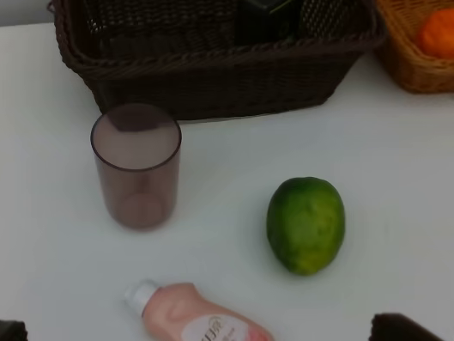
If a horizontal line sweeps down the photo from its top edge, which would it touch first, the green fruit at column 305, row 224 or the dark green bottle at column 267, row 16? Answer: the dark green bottle
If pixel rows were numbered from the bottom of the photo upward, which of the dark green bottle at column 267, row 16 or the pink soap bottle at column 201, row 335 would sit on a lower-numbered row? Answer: the pink soap bottle
